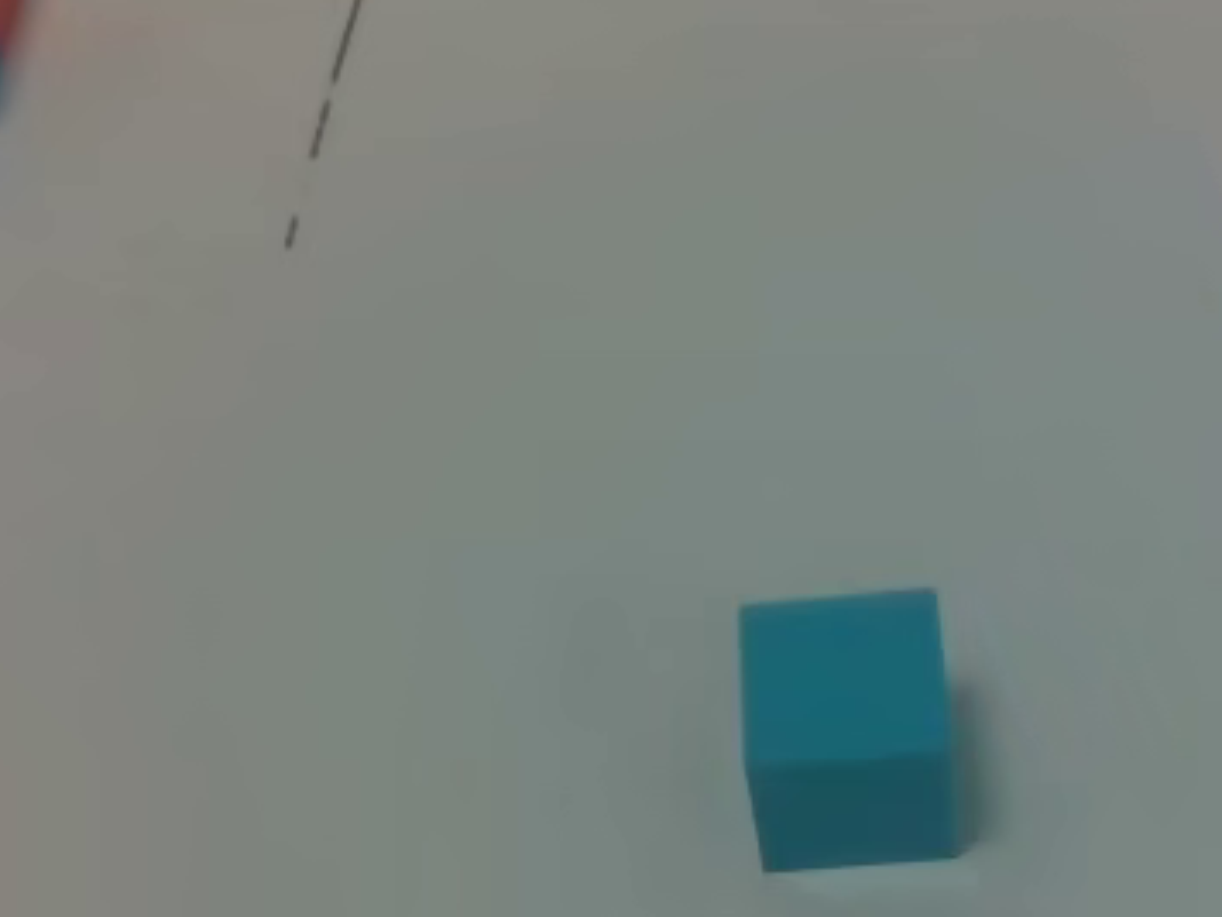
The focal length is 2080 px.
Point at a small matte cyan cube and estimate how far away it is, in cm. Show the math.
Position in the image: (846, 685)
Endpoints: (837, 600), (858, 863)
Size in the image = √((858 - 837)² + (863 - 600)²) = 264 px
Actual size ≈ 5.5 cm
Distance = focal length · actual size / size in the image = 2080 · 5.5 / 264 = 43.3 cm
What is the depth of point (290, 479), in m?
0.52
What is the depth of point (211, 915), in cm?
44.0
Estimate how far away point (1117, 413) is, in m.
0.51
